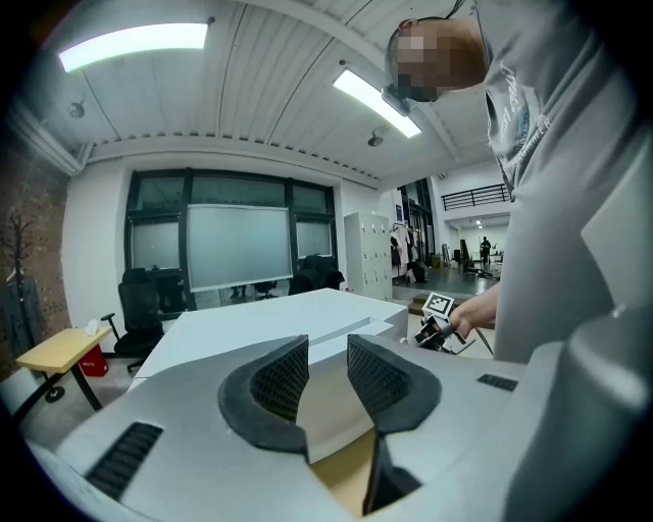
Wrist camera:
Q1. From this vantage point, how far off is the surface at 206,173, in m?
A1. 1.938 m.

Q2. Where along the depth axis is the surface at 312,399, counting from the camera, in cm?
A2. 16.2 cm.

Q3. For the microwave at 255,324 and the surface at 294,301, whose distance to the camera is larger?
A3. The surface at 294,301.

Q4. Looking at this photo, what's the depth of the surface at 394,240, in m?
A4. 3.610 m.

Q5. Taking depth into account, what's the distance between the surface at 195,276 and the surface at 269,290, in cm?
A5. 123.0 cm.

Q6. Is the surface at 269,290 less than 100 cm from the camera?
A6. No.

